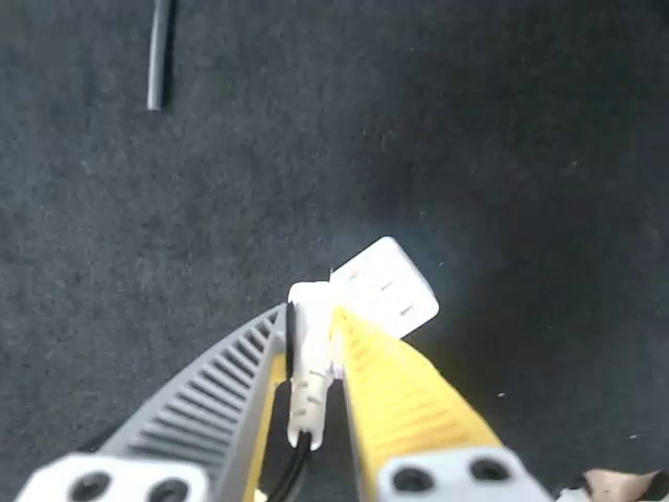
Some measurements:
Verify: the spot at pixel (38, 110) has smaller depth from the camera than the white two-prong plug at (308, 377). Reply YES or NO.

NO

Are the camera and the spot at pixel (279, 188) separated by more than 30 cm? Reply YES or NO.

NO

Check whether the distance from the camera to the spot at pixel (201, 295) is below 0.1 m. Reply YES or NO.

NO

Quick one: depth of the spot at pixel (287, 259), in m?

0.178 m

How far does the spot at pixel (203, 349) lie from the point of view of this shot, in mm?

189 mm

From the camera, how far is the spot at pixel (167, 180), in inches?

6.5 in

